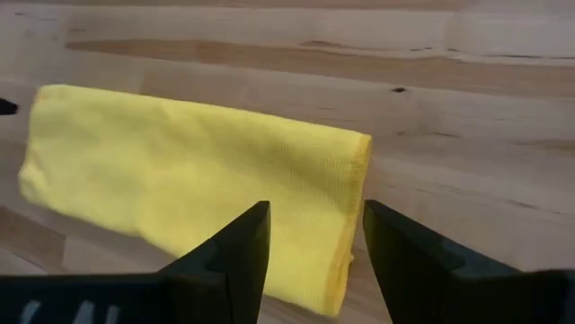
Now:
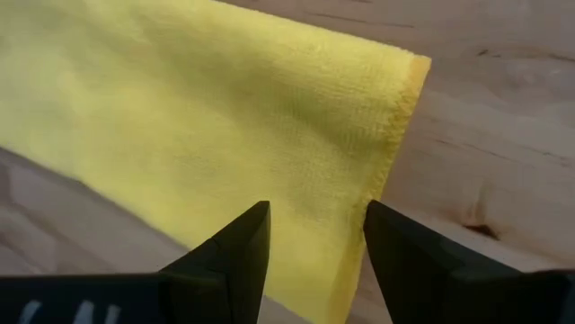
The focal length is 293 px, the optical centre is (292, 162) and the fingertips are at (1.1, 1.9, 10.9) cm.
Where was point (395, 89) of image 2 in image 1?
[353, 150]
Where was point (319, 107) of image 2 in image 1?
[310, 168]
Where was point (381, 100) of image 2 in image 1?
[346, 157]
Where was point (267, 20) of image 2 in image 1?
[280, 119]
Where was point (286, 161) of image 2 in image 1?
[291, 205]
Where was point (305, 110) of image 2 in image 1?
[302, 170]
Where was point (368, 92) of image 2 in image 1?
[338, 154]
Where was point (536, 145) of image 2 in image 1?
[441, 182]
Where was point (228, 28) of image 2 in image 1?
[257, 124]
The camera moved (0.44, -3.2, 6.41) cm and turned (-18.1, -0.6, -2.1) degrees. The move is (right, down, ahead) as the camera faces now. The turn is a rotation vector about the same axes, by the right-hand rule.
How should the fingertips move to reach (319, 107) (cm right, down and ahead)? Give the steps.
Same point in image 1: (310, 168)
Lens distortion: small
Without the rotation = (310, 168) rotated by (18.1, 0.6, 2.1) degrees = (316, 74)
Shift in y = 74 - 107 = -33 px
Pixels from centre = 74 - 162 = -88 px
Depth = (focal length * move down - pixels from centre * move ahead) / shift = (293 * (-3.2) - (-88) * 6.41) / (-33) = (-937.6 - (-564.08)) / (-33) = -373.52 / (-33) = 11.3 cm
Right of the camera = (x - centre x) * depth / focal length = (319 - 292) * 11.3 / 293 = 1.0 cm
Down from the camera = (y - centre y) * depth / focal length = (107 - 162) * 11.3 / 293 = -2.1 cm
From the fingertips = (right, down, depth) - fingertips = (1.0, -2.1, 11.3) - (1.1, 1.9, 10.9) = (-0.1, -4.0, 0.4) cm
Is that point where the fingertips would close? no
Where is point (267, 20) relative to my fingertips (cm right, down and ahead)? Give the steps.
Same point in image 1: (280, 119)
Lens distortion: small, but the point shifts too little to triangulate reliably
Depth ≈ 11.4 cm
Right of the camera = (x - centre x) * depth / focal length = (267 - 292) * 11.4 / 293 = -1.0 cm
Down from the camera = (y - centre y) * depth / focal length = (20 - 162) * 11.4 / 293 = -5.5 cm
From the fingertips = (right, down, depth) - fingertips = (-1.0, -5.5, 11.4) - (1.1, 1.9, 10.9) = (-2.1, -7.4, 0.5) cm
Is that point where the fingertips would close? no
